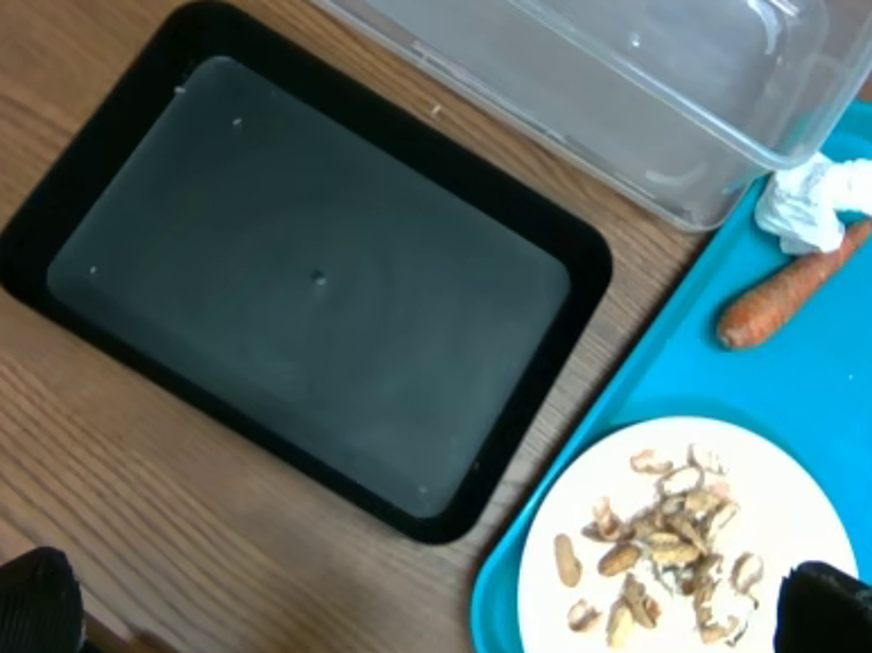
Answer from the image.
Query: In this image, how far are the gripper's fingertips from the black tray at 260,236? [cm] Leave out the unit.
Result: 32.9
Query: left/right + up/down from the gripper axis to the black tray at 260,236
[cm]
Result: left by 9.2, then down by 5.7
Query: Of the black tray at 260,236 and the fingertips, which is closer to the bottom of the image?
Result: the fingertips
